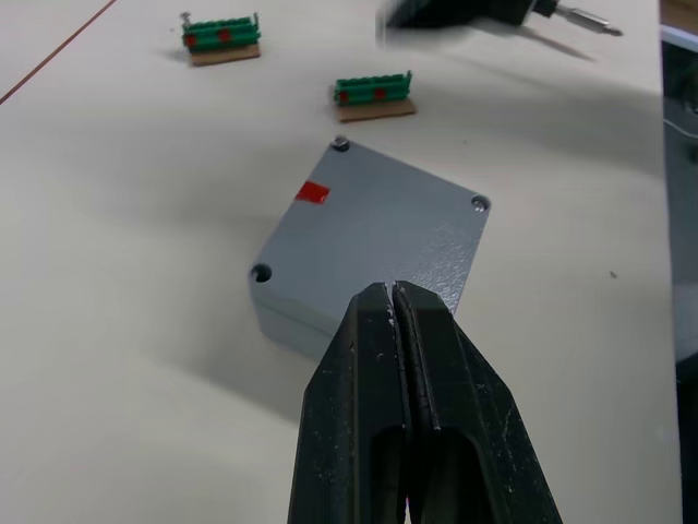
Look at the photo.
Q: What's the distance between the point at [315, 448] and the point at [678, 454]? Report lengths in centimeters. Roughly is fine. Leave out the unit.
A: 21
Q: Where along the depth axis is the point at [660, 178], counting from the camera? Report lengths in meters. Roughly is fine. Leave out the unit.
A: 0.27
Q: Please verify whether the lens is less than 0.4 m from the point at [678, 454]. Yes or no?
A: Yes
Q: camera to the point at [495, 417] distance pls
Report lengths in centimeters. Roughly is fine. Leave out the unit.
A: 6
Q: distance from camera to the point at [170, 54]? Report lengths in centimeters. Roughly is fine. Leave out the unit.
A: 28
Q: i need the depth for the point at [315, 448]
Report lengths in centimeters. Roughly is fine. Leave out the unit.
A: 6
